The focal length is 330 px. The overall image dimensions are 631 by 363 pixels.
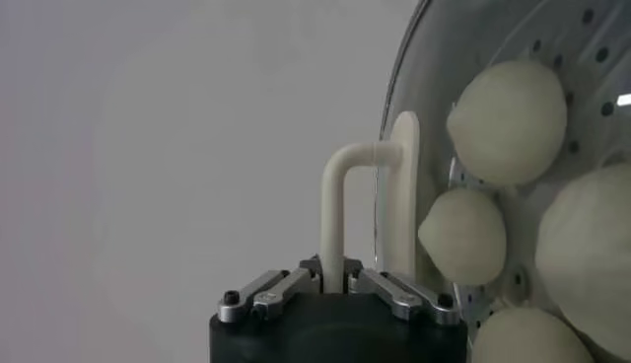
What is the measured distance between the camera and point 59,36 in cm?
46.6

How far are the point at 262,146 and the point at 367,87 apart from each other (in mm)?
184

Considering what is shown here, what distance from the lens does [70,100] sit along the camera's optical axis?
0.47 metres

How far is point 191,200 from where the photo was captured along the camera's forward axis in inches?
19.53

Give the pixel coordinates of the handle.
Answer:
(335, 211)

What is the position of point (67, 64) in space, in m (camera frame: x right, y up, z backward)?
(-0.366, 0.173, -0.470)

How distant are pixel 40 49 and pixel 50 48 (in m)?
0.01

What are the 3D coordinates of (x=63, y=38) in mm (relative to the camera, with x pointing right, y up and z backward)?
(-369, 209, -467)

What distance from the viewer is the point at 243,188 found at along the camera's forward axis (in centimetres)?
50.0

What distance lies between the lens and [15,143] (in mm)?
478

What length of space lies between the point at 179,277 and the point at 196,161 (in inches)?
7.19

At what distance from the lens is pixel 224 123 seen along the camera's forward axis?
1.613 feet

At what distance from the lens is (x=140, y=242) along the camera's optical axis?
1.624 feet

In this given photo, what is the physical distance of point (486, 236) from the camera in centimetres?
23.3

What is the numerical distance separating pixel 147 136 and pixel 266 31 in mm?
239
